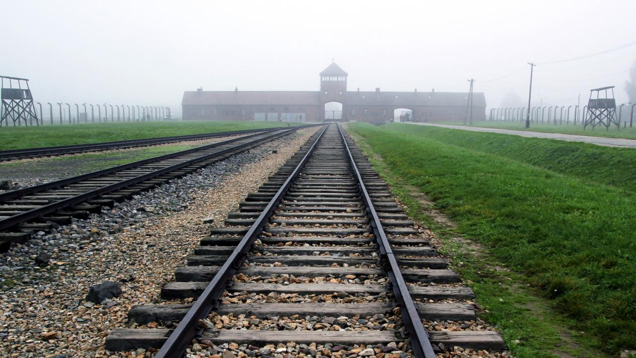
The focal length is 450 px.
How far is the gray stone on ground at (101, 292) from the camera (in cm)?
445.3
